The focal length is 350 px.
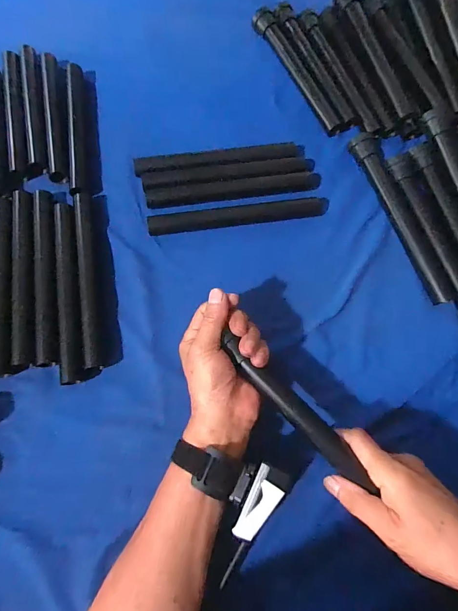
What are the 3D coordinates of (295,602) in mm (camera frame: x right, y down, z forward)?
(62, 278, 345)

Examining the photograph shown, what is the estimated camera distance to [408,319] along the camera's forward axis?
42.7 centimetres

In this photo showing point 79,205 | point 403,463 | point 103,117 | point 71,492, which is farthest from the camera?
point 103,117

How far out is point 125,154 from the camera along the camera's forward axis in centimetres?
48.6

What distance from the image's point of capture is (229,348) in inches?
13.20

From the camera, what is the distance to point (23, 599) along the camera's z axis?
33.2cm

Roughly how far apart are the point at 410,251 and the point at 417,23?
0.362 metres

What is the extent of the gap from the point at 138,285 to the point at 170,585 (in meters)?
0.290

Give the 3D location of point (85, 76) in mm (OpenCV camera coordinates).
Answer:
(-221, -354, 509)

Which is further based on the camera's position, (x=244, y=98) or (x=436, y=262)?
(x=244, y=98)

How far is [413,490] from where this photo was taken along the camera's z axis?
0.290 meters

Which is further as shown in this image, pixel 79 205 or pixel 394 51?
pixel 394 51

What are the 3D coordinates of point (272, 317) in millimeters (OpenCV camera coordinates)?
(52, 13, 421)

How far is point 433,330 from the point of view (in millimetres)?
423

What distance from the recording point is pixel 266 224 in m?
0.461

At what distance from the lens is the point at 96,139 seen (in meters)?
0.481

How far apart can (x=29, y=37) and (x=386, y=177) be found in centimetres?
65.9

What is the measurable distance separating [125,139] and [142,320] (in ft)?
0.908

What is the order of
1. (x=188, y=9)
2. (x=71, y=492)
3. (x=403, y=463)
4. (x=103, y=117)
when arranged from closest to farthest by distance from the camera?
(x=403, y=463) → (x=71, y=492) → (x=103, y=117) → (x=188, y=9)

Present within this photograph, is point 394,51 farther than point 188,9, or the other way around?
point 188,9

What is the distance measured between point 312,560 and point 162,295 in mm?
314

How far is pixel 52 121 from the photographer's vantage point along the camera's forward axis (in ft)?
1.562

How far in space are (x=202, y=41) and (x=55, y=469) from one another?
25.77 inches
